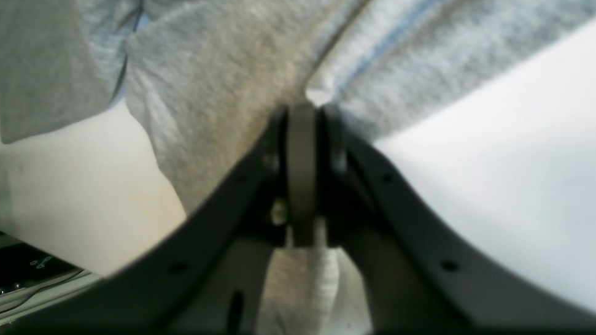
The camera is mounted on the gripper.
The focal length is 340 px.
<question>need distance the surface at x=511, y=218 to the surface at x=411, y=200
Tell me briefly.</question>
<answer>Roughly 3.1 cm in a straight line.</answer>
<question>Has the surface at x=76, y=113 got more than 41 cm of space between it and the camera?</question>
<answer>Nope</answer>
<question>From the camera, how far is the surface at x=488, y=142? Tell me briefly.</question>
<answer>8.3 cm.</answer>
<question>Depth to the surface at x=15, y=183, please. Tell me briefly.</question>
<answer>38.2 cm or so.</answer>
